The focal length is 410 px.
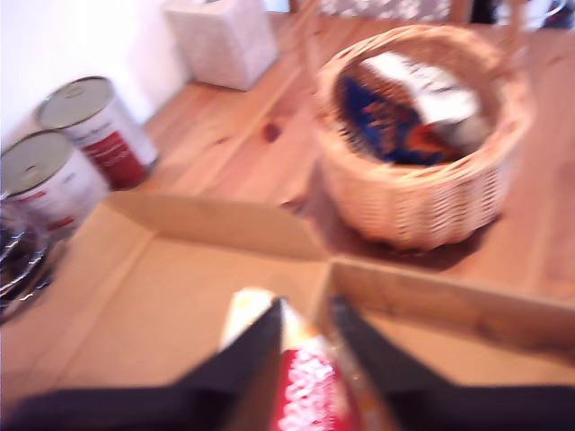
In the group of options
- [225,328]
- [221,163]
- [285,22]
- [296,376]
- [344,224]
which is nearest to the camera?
[296,376]

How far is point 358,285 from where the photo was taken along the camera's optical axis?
35.7 cm

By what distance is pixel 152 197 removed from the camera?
1.274 ft

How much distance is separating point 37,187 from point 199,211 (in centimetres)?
18.5

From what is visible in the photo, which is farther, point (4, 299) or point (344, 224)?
point (344, 224)

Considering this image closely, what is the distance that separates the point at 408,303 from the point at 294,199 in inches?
7.52

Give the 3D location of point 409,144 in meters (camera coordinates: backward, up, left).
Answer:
(-0.374, 0.070, -0.106)

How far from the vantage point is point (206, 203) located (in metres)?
0.356

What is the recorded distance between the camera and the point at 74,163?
0.446 meters

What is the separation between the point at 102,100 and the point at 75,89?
6.1 centimetres

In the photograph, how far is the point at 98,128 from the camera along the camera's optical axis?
48.2cm

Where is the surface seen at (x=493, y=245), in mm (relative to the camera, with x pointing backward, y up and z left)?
(-391, -24, -191)

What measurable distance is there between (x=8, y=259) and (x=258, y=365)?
0.392 m

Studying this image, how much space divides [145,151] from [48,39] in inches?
6.70

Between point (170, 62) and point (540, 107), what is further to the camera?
point (170, 62)

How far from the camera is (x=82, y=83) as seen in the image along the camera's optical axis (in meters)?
0.529

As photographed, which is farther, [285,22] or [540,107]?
[285,22]

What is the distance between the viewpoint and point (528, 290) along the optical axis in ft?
1.176

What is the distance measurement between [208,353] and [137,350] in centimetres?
6.9

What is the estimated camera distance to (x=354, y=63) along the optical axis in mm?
429

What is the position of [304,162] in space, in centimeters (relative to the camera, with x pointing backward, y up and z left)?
(-51.9, 7.3, -1.3)

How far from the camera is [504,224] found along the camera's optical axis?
403mm

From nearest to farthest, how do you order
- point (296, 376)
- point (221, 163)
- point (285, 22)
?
point (296, 376)
point (221, 163)
point (285, 22)
